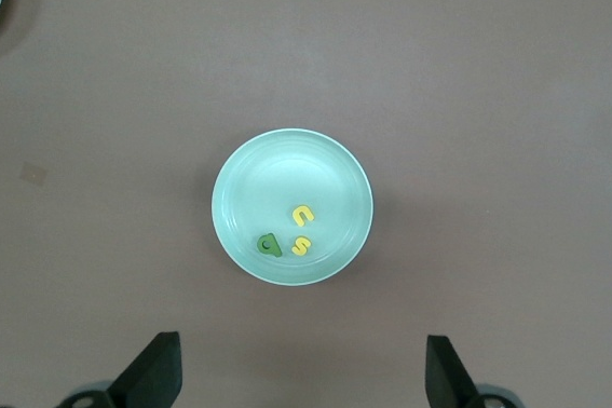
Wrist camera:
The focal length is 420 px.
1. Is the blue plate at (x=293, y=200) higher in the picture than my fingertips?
Yes.
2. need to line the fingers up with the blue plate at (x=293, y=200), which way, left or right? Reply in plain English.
The lateral correction needed for the blue plate at (x=293, y=200) is to the left.
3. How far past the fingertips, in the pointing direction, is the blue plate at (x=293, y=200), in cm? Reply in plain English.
Depth-wise, along the approach, the blue plate at (x=293, y=200) lies in front of the fingers by 37.6 cm.
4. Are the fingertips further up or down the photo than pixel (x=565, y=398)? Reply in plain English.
In the photo, the fingertips appear further up.
